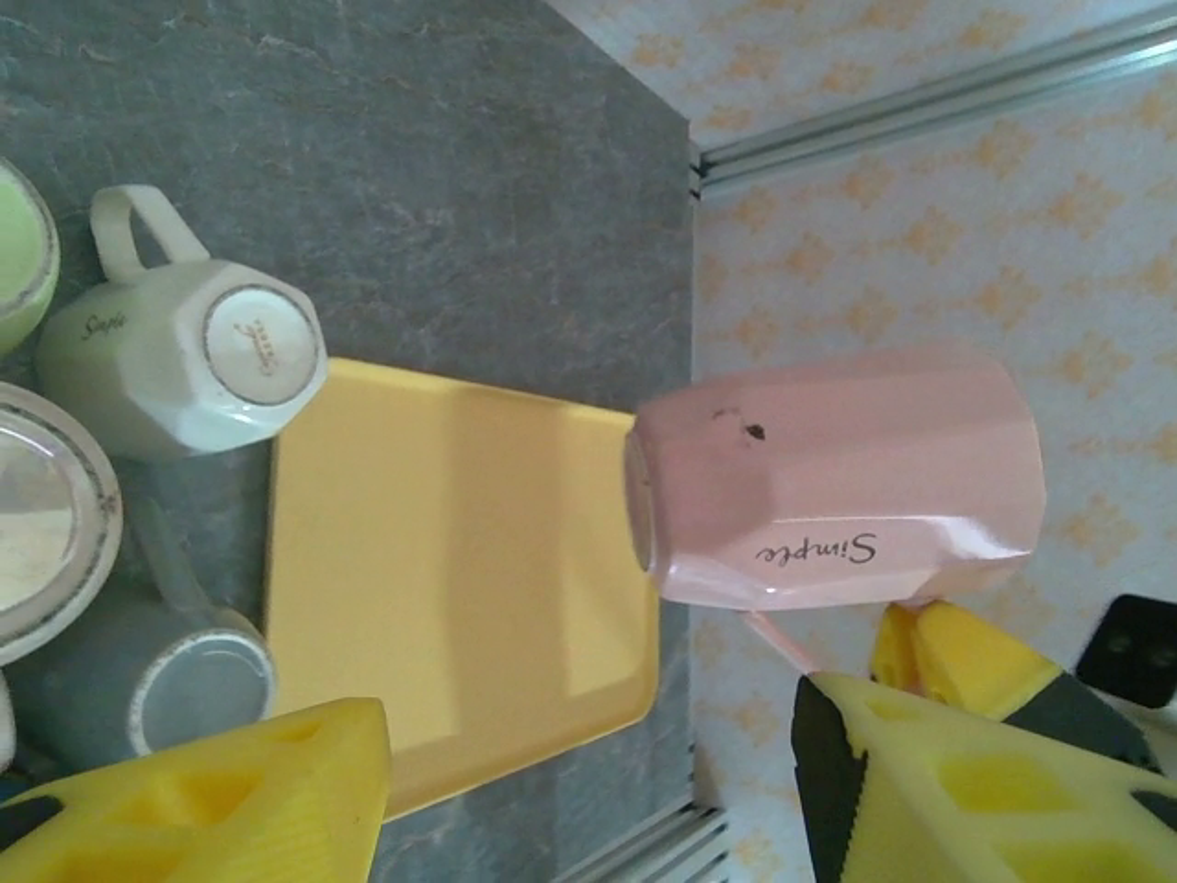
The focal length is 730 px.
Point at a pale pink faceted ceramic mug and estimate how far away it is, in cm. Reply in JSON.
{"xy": [876, 477], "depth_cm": 20.4}
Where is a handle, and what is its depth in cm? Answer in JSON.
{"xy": [113, 206], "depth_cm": 31.2}
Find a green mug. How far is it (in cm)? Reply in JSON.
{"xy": [30, 249], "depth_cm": 22.1}
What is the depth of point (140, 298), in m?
0.261
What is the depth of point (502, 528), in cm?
52.5
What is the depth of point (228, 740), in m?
0.077
